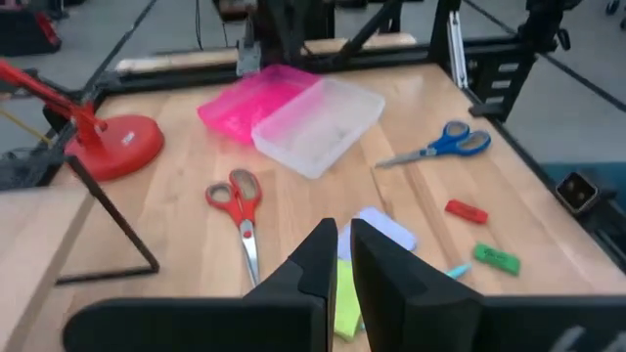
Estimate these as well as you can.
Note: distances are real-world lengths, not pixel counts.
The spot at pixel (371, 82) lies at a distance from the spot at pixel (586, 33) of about 3.31 meters.
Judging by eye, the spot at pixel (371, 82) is 0.65 meters from the camera.
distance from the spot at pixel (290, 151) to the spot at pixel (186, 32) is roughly 3.39 meters
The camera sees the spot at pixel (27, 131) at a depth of 2.11 meters.
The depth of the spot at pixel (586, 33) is 2.78 meters.
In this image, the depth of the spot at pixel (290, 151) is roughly 0.50 meters.
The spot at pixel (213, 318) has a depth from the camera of 0.04 meters.
